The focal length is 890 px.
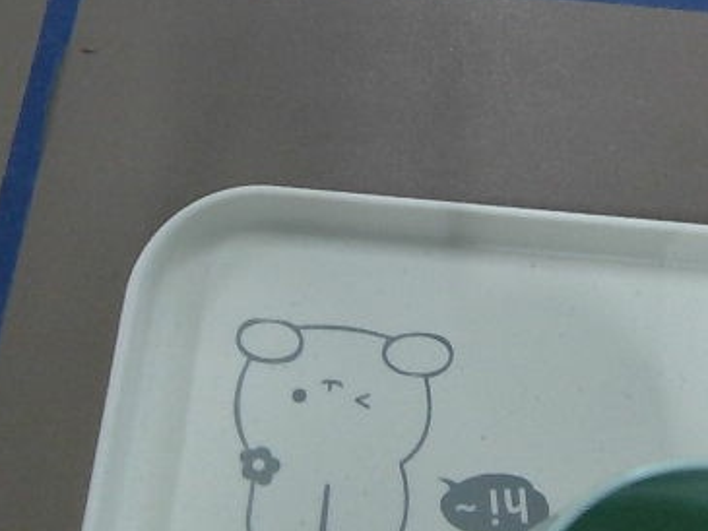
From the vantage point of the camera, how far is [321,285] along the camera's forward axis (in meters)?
0.257

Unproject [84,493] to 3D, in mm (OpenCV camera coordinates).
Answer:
(-72, 61, 252)

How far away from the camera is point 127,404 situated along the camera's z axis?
0.817 feet

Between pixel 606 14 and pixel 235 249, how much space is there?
13.7cm

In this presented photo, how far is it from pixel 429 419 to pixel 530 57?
4.53 inches

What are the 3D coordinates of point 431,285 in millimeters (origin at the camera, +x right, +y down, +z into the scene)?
(22, 6, 256)

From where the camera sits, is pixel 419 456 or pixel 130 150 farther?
pixel 130 150

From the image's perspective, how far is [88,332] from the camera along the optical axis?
261 mm

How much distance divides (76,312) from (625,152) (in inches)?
6.62

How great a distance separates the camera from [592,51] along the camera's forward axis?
0.273m

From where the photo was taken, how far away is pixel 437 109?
27.1 cm

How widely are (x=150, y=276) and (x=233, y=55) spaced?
2.93 inches

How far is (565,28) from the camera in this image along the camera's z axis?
0.901ft

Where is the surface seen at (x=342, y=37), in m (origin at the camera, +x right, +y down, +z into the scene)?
(-0.004, -0.072, 0.277)

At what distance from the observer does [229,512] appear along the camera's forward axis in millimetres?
246

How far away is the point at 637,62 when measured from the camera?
27.1cm

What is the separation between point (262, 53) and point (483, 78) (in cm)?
6.9

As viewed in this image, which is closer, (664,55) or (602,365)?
(602,365)

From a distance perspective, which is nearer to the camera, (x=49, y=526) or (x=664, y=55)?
(x=49, y=526)

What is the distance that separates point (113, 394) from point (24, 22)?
12.3cm

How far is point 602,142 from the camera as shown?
10.49 inches
